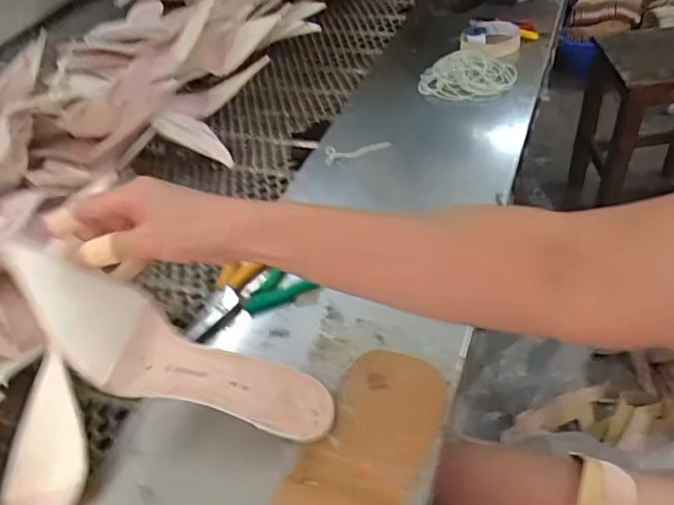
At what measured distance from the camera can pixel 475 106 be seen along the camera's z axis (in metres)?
0.719

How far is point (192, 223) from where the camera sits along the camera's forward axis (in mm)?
382

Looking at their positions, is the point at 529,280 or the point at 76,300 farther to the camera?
the point at 76,300

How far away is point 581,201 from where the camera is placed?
1.660 metres

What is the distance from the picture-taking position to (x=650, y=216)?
298mm

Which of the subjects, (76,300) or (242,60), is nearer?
(76,300)

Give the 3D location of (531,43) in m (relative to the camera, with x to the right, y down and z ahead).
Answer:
(0.275, -0.295, 0.790)

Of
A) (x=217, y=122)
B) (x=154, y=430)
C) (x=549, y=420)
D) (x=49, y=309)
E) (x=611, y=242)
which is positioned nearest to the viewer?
(x=611, y=242)

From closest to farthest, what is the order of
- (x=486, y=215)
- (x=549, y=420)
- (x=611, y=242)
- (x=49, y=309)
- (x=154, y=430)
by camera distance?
(x=611, y=242) → (x=486, y=215) → (x=49, y=309) → (x=154, y=430) → (x=549, y=420)

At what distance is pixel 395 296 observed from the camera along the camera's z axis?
0.375 meters

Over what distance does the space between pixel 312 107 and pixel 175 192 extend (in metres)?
0.439

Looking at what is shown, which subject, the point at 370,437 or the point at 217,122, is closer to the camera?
the point at 370,437

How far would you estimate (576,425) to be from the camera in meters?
1.051

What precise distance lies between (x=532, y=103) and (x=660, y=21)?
1.435m

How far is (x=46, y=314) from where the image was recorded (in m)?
0.401

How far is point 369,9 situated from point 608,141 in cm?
88.1

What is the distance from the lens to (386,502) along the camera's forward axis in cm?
38.6

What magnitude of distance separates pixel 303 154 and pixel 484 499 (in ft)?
1.512

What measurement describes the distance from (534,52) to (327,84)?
11.76 inches

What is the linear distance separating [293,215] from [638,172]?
4.905 feet

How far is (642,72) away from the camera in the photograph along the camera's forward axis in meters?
1.266

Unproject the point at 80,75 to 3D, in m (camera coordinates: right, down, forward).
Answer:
(-0.381, -0.265, 0.862)

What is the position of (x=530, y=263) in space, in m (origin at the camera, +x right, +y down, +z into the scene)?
(0.114, 0.006, 0.331)
